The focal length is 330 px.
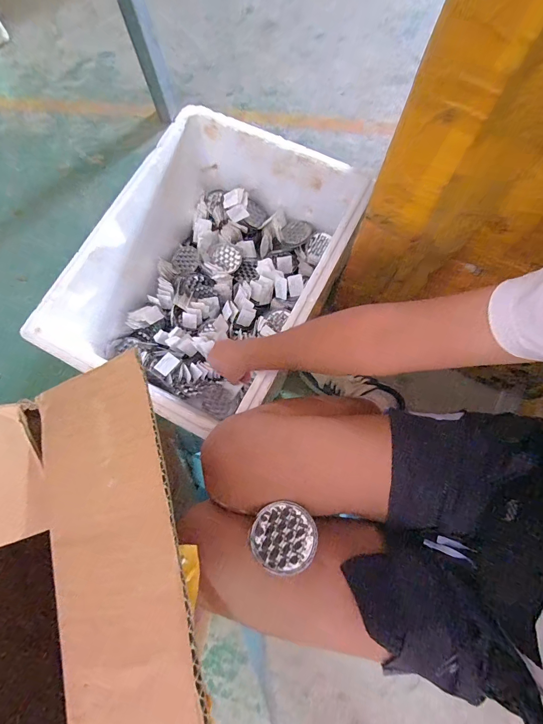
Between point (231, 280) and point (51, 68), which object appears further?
point (51, 68)

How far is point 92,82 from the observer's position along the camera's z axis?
1.073 m

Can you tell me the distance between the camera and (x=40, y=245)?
0.942 metres

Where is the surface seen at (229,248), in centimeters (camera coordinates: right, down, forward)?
(-10.2, -27.6, 81.6)

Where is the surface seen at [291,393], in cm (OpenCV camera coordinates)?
(5.1, 8.0, 84.8)

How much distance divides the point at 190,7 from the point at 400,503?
165.3 cm

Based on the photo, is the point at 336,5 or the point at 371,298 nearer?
the point at 371,298

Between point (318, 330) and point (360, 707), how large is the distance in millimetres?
807

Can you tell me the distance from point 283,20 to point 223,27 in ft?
0.795

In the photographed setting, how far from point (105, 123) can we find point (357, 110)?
791 millimetres

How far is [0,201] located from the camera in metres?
0.968

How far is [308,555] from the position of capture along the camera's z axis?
1.284 feet

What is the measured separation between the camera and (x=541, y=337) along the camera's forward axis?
0.267 meters

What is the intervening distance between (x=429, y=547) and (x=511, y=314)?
0.300m

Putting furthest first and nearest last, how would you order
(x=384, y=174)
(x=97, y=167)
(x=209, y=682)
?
(x=97, y=167) > (x=209, y=682) > (x=384, y=174)

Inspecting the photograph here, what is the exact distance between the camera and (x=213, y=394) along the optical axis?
2.344ft

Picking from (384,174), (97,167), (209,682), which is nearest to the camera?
(384,174)

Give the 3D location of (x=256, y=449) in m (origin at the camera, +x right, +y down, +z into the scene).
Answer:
(-0.019, 0.110, 0.422)

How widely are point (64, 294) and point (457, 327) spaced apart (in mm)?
655

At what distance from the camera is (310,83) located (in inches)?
41.10

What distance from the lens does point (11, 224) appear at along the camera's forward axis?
95.3 cm

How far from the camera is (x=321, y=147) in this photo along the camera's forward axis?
105.9 centimetres

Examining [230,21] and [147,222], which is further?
[230,21]
